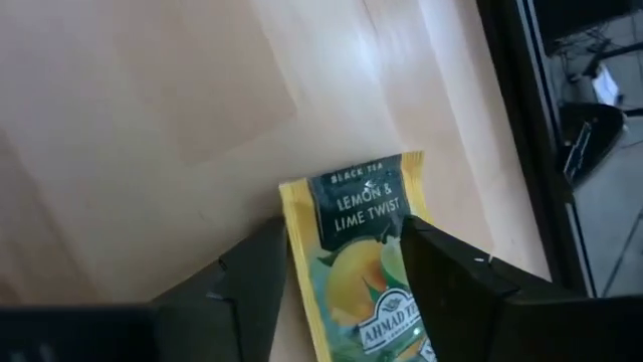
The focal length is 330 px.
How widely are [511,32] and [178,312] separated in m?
0.209

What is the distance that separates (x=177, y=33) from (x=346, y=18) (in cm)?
6.4

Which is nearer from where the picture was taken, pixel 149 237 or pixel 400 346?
pixel 149 237

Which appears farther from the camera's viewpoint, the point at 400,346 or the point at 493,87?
the point at 493,87

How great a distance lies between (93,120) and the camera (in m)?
0.079

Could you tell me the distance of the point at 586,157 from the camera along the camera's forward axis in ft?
0.612

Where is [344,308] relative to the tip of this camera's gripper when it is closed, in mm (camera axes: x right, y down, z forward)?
(-2, 25, 1)

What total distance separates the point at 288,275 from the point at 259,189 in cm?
2.9

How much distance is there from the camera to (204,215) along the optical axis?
0.309 feet

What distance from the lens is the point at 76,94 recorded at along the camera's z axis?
0.253 feet

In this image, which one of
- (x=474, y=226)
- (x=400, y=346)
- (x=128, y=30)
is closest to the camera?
(x=128, y=30)

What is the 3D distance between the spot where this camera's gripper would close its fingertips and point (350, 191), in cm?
1.5

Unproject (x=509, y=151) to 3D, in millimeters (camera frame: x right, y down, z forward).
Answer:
(115, -18, 197)

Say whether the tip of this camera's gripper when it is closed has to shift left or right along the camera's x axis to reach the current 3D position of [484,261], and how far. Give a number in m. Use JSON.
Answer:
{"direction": "right", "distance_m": 0.027}

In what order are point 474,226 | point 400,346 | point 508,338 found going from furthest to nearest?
point 474,226 > point 400,346 > point 508,338

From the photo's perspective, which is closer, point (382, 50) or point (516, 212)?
point (382, 50)

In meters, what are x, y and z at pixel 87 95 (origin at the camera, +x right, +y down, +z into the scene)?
(-0.056, -0.021, 0.078)

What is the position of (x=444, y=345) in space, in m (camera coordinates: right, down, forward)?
(0.031, 0.040, 0.080)

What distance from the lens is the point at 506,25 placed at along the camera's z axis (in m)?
0.178

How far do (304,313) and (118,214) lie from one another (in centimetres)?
6.5

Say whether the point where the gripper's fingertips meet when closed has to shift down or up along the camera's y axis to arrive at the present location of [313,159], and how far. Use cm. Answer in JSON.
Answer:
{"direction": "up", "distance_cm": 2.6}

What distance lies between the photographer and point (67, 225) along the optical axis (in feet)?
0.249

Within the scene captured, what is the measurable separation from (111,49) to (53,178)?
34 mm

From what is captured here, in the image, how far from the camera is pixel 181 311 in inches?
1.51

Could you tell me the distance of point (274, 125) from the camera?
0.107 metres

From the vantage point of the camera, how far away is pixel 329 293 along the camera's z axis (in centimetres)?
10.9
